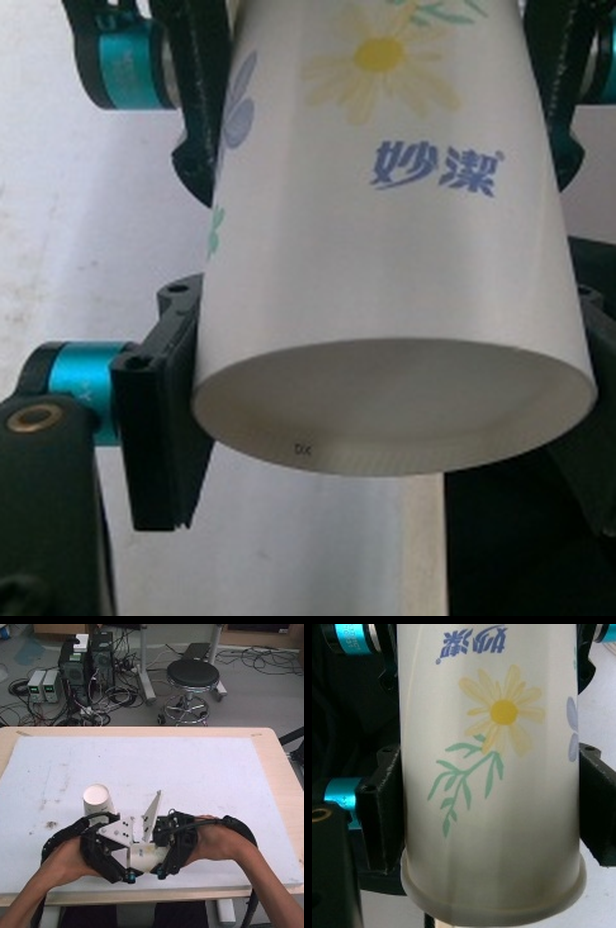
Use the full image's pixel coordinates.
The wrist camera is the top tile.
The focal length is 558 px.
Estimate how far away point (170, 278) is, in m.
0.22
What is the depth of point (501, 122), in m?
0.07
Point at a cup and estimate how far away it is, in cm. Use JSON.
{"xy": [384, 242], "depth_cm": 6.2}
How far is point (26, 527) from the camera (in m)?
0.05
